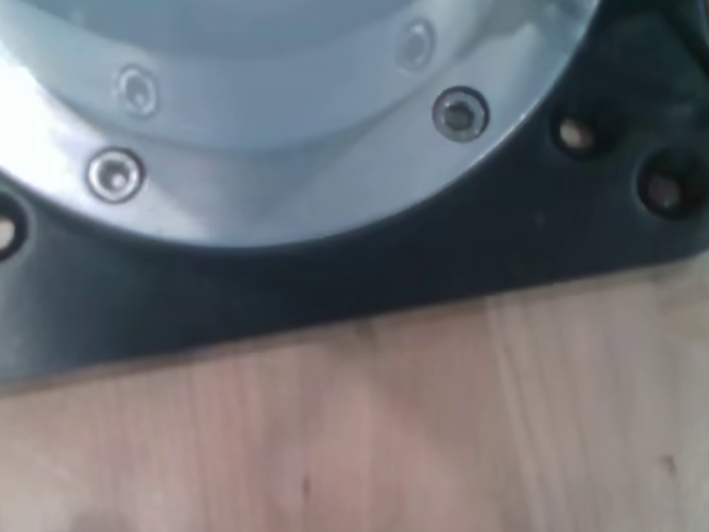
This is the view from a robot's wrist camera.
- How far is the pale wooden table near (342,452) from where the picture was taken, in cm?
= 17.7
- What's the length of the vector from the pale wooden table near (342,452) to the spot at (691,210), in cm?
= 7.0
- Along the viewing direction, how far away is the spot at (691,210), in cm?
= 18.2
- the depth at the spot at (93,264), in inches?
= 6.9
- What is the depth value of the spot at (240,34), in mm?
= 102
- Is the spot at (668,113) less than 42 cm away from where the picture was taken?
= Yes.
